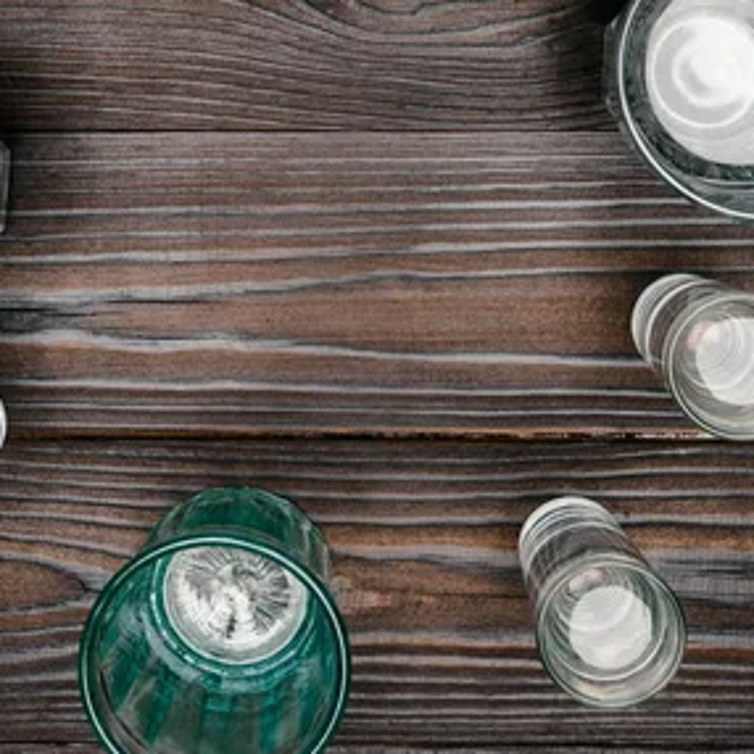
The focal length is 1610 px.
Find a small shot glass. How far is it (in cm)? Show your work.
Position in the image: (597, 607)
Edge pixels: (549, 502), (641, 699)
Size in pixels = √((641 − 549)² + (699 − 502)²) = 217 px
Actual size ≈ 6.3 cm
Depth = focal length × actual size / size in pixels = 1610 × 6.3 / 217 = 46.7 cm
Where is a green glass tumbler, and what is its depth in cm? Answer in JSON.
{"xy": [220, 649], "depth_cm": 46.7}
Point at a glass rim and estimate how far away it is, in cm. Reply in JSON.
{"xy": [750, 206], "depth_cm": 44.5}
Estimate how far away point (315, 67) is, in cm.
49.1
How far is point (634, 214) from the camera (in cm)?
48.8
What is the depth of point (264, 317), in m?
0.492
